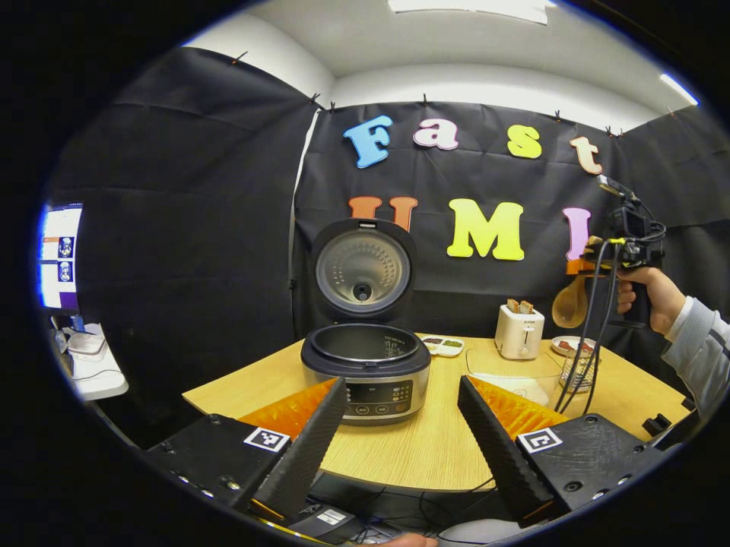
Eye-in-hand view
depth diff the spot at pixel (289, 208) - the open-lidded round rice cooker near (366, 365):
79.5 centimetres
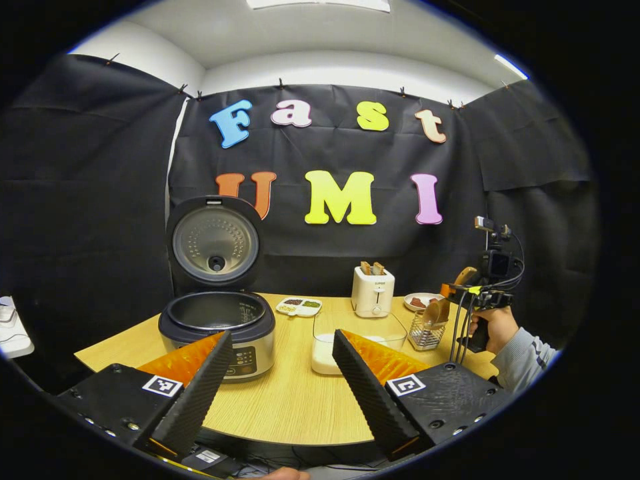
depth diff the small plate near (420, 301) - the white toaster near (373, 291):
14.6 centimetres
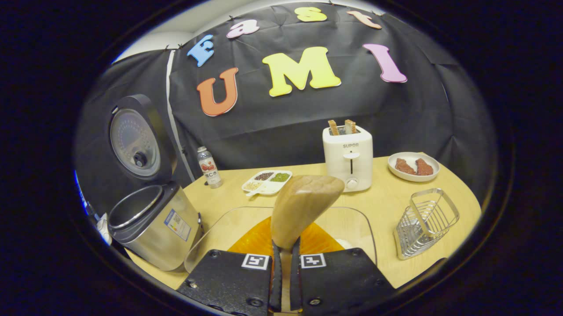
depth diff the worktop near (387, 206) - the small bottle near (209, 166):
-25.0 centimetres
